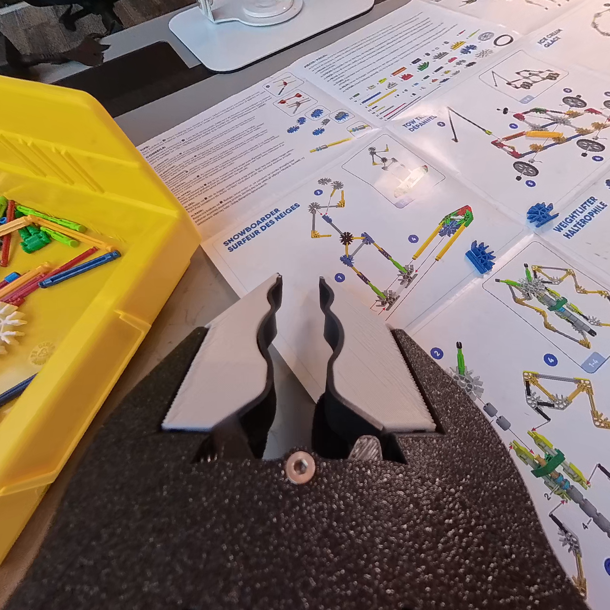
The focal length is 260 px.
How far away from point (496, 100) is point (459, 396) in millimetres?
292

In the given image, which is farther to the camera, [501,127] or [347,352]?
[501,127]

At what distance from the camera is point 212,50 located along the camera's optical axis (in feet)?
0.965

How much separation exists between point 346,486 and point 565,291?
0.192m

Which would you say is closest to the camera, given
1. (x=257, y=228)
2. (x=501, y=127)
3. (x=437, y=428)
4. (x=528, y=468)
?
(x=437, y=428)

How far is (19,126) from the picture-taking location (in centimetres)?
12.5

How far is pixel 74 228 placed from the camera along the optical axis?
19.9 centimetres

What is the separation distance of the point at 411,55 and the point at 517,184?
192 millimetres

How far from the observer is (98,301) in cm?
12.3

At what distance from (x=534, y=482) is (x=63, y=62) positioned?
59.2 centimetres

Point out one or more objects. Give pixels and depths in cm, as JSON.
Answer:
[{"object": "white mat", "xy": [257, 46], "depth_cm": 28.9}, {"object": "white snowflake connector", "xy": [10, 325], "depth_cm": 16.8}, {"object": "white instruction sheet", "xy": [396, 204], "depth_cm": 19.3}]

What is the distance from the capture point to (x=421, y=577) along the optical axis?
3.9cm

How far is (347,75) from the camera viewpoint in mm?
261

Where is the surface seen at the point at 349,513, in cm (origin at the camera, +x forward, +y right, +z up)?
(4.6, 0.8, -3.7)

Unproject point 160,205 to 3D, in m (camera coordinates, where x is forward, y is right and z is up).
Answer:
(0.140, -0.079, 0.054)

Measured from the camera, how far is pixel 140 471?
2.15 inches

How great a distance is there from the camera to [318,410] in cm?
14.3

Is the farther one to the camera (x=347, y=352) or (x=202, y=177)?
(x=202, y=177)
